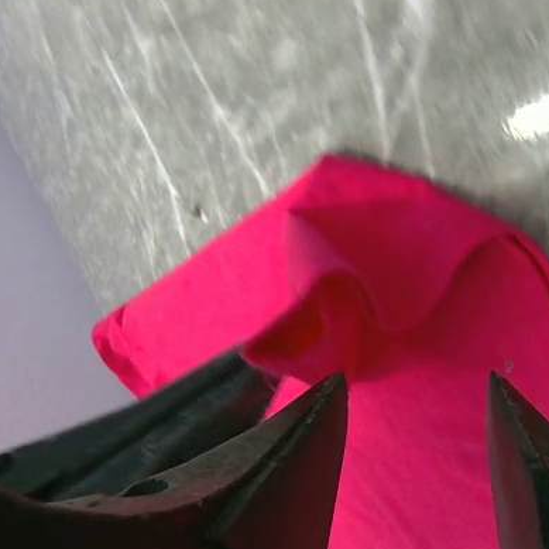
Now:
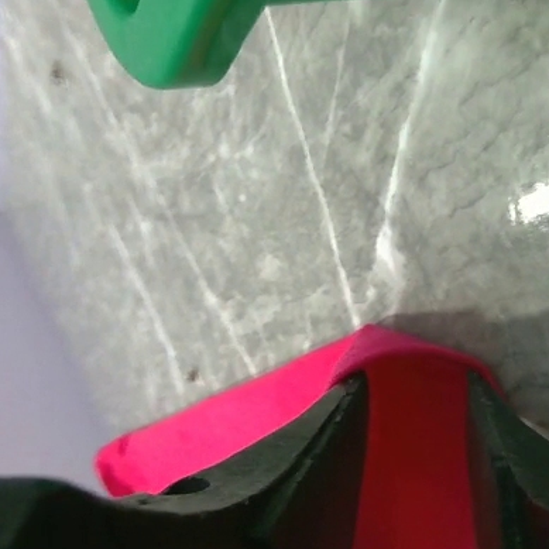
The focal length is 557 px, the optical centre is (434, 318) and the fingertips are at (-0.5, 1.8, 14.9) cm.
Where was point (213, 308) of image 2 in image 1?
[221, 123]
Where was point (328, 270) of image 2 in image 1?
[350, 38]
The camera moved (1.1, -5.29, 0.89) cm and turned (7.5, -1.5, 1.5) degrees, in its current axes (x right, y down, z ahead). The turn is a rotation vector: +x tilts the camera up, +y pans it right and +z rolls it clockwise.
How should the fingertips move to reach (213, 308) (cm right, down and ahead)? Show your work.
Same point in image 1: (221, 123)
Lens distortion: small
With the camera's turn undone = (221, 123) rotated by (-7.5, 1.5, -1.5) degrees = (241, 208)
Disparity in y = 208 − 308 = -100 px
Pixels from centre = 208 − 318 = -110 px
Depth = (focal length × move down − pixels from centre × move ahead) ÷ disparity = (557 × (-5.29) − (-110) × 0.89) ÷ (-100) = (-2946.53 − (-97.9)) ÷ (-100) = -2848.63 ÷ (-100) = 28.5 cm
Right of the camera = (x − centre x) × depth ÷ focal length = (213 − 434) × 28.5 ÷ 557 = -11.3 cm
Down from the camera = (y − centre y) × depth ÷ focal length = (308 − 318) × 28.5 ÷ 557 = -0.5 cm
Offset = (right, down, depth) − fingertips = (-11.3, -0.5, 28.5) − (-0.5, 1.8, 14.9) = (-10.8, -2.3, 13.6) cm
Between the fingers? no
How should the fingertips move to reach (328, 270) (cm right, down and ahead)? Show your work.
Same point in image 1: (350, 38)
Lens distortion: small
With the camera's turn undone = (350, 38) rotated by (-7.5, 1.5, -1.5) degrees = (363, 127)
Disparity in y = 127 − 270 = -143 px
Pixels from centre = 127 − 318 = -191 px
Depth = (focal length × move down − pixels from centre × move ahead) ÷ disparity = (557 × (-5.29) − (-191) × 0.89) ÷ (-143) = (-2946.53 − (-169.99)) ÷ (-143) = -2776.54 ÷ (-143) = 19.4 cm
Right of the camera = (x − centre x) × depth ÷ focal length = (328 − 434) × 19.4 ÷ 557 = -3.7 cm
Down from the camera = (y − centre y) × depth ÷ focal length = (270 − 318) × 19.4 ÷ 557 = -1.7 cm
Offset = (right, down, depth) − fingertips = (-3.7, -1.7, 19.4) − (-0.5, 1.8, 14.9) = (-3.2, -3.5, 4.5) cm
Between the fingers? no
